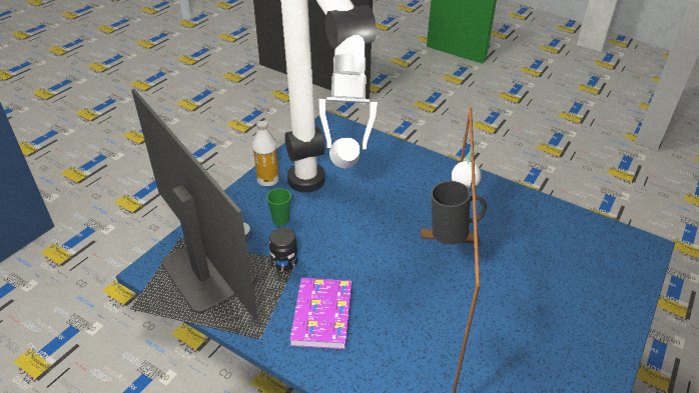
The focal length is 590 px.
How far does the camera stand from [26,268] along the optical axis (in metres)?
2.388

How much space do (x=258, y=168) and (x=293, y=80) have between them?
1.063 feet

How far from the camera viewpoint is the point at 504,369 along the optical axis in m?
1.334

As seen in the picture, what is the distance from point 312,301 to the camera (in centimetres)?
144.9

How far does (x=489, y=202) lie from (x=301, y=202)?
0.558 meters

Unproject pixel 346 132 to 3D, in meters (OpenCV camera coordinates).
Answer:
(-0.008, -0.219, 2.019)

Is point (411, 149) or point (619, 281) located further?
point (411, 149)

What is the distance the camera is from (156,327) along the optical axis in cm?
217.9

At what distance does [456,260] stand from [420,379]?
1.234 feet

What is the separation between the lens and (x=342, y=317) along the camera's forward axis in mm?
1414

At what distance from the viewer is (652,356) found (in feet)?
6.828

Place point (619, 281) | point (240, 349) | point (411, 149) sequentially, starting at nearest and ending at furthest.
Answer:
point (240, 349), point (619, 281), point (411, 149)

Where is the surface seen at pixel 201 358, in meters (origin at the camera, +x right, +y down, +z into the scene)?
(-0.507, 0.558, 2.083)

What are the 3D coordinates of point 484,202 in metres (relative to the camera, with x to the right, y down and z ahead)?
(0.282, 0.013, 1.228)

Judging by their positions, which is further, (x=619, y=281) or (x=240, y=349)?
(x=619, y=281)

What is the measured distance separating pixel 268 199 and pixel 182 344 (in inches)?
31.06

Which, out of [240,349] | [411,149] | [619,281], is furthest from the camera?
[411,149]

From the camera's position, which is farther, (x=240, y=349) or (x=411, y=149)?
(x=411, y=149)

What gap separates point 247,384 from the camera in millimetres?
2008

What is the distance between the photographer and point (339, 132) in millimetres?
2019

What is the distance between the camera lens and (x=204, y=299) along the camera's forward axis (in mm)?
1468

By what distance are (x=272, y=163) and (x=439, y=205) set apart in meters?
0.705

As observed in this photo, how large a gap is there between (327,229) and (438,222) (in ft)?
1.647
